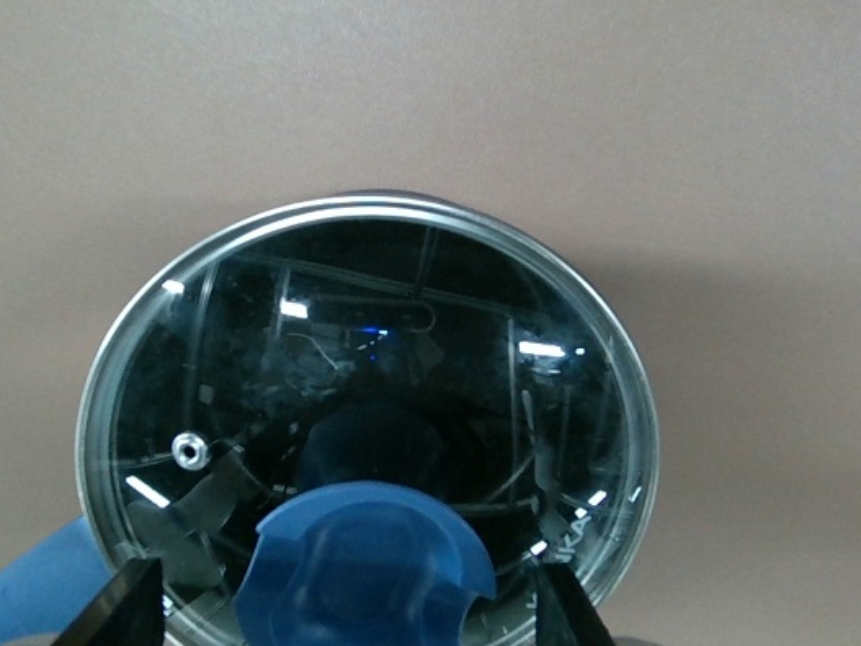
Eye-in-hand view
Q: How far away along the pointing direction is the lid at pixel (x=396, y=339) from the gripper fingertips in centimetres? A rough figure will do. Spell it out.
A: Four centimetres.
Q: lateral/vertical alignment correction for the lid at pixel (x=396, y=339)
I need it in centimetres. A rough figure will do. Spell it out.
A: Right: one centimetre, up: six centimetres.
